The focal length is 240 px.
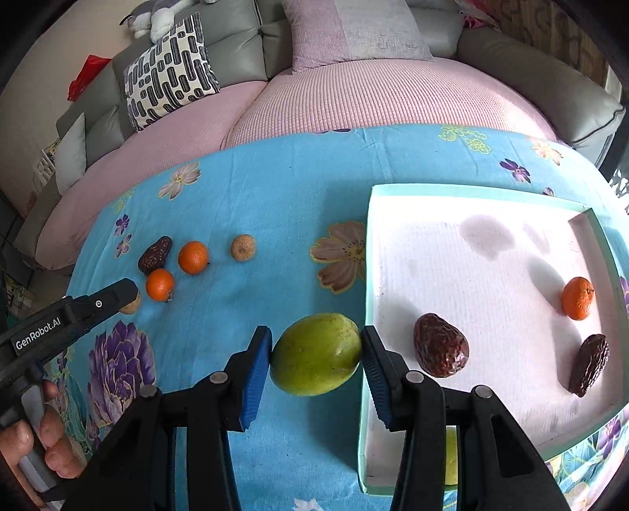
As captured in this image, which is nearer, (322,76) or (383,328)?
(383,328)

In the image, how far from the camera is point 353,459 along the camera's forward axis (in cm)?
12.8

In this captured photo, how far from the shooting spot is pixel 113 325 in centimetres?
22.9

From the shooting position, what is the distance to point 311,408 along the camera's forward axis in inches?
6.02

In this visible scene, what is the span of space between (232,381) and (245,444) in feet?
0.40

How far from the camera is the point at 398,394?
0.229 ft

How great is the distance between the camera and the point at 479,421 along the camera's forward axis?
0.05 m

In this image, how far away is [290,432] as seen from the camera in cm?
14.7

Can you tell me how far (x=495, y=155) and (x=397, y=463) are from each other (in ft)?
1.17

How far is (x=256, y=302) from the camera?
0.671 feet

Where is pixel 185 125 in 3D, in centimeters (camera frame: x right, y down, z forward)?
(-34.2, -38.6, 49.4)

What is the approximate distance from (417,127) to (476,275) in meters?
0.23

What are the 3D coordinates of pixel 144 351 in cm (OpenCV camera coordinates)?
(-18.1, 8.7, 20.1)

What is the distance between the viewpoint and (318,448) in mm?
137

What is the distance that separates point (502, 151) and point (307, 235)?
300 mm

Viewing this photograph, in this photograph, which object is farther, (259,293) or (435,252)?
(259,293)

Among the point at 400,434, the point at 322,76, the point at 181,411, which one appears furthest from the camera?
the point at 322,76

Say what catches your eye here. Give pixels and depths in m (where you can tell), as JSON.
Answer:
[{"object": "white tray", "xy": [491, 252], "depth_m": 0.172}, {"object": "sofa", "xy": [236, 51]}]
